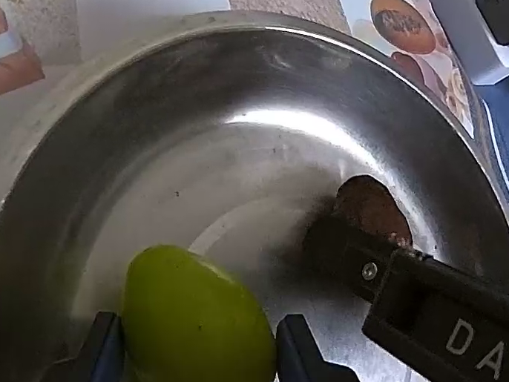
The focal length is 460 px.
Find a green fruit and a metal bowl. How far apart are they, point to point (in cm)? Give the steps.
Green fruit: pixel (200, 350), depth ≈ 10.4 cm
Metal bowl: pixel (208, 139), depth ≈ 16.2 cm
Difference in the image plane ≈ 5.8 cm
Depth difference = 16.2 − 10.4 = 5.8 cm
Total distance = √(difference in the image plane² + depth difference²) = √(5.8² + 5.8²) = 8.2 cm
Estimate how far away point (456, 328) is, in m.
0.064
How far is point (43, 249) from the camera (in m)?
0.120
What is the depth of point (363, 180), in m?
0.159
